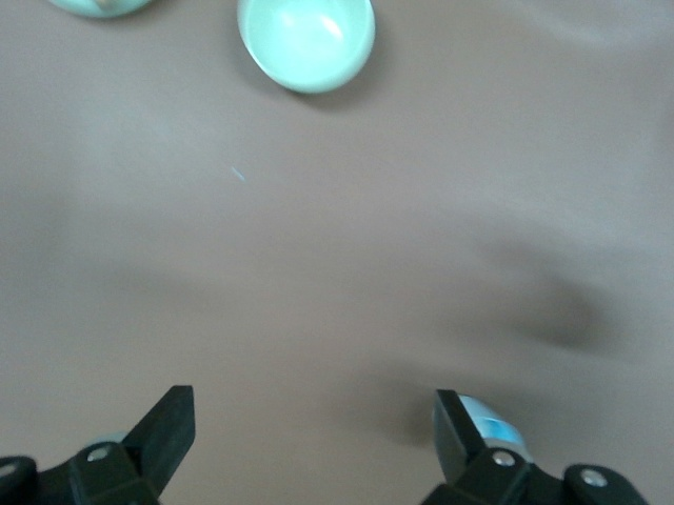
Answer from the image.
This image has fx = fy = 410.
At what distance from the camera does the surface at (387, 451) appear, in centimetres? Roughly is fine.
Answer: 51 centimetres
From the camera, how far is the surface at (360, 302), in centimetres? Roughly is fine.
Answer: 50 centimetres
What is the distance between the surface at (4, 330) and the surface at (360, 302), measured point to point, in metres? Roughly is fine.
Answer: 0.44 metres
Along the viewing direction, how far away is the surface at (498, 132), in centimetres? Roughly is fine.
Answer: 48 centimetres
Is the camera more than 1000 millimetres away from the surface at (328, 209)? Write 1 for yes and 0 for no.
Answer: 0
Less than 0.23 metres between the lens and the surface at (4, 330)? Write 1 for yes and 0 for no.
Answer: 0
